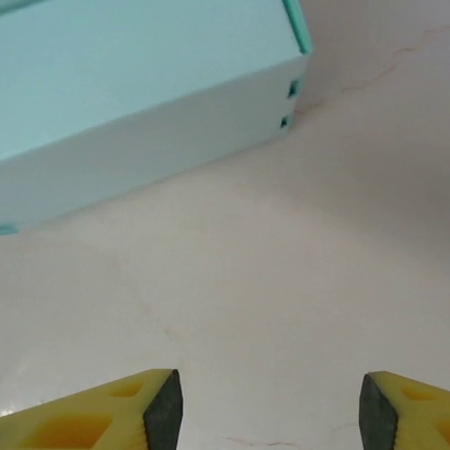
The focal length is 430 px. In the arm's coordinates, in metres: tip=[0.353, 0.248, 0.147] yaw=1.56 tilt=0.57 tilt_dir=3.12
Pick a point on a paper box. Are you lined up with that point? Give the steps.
Paper box: at (103, 94)
Where the gripper would land: (267, 326)
Offset right in the image ≈ -0.048 m
Offset up in the image ≈ 0.076 m
Image right, in the arm's axes = (cos(yaw), sin(yaw)) = (cos(1.56), sin(1.56)) = (0.011, 1.000)
Image up, in the arm's axes = (-sin(yaw), cos(yaw)) = (-1.000, 0.011)
Move = offset right * image right + offset up * image up = -0.048 * (0.011, 1.000) + 0.076 * (-1.000, 0.011) = (-0.077, -0.047) m
New position = tip + move = (0.353, 0.248) + (-0.077, -0.047) = (0.276, 0.201) m
Length of the move = sqrt((-0.077)^2 + (-0.047)^2) = 0.090 m
Lined up (within 0.02 m)? 0.090 >= 0.02, so no
